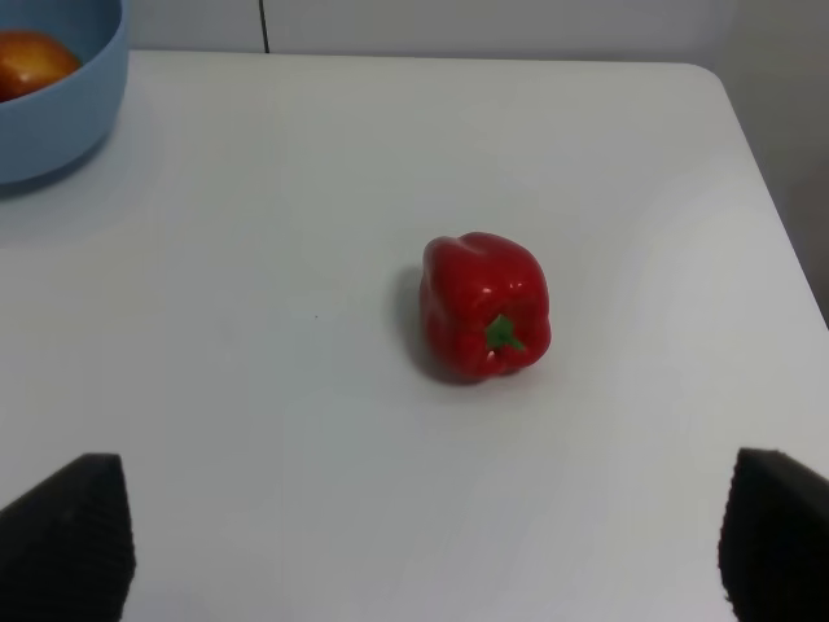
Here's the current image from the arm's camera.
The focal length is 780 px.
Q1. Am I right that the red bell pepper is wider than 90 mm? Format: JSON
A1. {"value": false}

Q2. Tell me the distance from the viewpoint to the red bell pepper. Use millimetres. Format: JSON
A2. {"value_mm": 420}

